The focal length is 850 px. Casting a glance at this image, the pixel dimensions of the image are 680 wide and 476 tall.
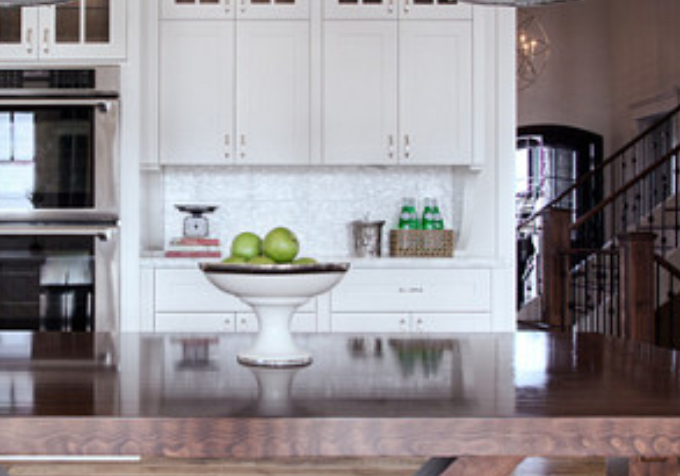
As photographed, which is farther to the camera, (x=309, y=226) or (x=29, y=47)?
(x=309, y=226)

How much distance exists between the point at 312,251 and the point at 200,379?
9.94 feet

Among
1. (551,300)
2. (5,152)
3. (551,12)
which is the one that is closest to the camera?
(5,152)

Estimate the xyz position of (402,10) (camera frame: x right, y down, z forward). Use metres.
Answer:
(0.29, -1.10, 4.18)

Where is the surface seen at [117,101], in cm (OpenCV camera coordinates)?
(-99, -61, 370)

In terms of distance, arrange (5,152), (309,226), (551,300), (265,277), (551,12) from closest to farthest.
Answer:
(265,277) → (5,152) → (309,226) → (551,300) → (551,12)

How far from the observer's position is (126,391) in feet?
4.41

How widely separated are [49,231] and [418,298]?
1701mm

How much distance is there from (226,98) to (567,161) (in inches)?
251

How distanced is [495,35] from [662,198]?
175 inches

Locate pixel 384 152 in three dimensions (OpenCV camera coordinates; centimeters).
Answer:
(21, -42, 419)

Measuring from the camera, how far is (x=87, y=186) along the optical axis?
3683mm

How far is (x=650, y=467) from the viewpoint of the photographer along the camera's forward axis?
5.69 ft

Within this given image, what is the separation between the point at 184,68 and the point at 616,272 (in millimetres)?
4318

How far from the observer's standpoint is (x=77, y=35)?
12.1ft

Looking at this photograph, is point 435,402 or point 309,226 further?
point 309,226

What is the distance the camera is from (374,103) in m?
4.17

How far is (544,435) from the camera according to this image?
4.01 ft

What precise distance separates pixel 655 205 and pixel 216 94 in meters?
5.40

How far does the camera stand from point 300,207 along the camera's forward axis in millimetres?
4467

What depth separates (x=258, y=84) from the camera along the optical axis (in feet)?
13.5

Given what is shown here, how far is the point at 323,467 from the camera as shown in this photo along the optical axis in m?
3.63

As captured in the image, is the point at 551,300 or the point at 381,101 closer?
the point at 381,101
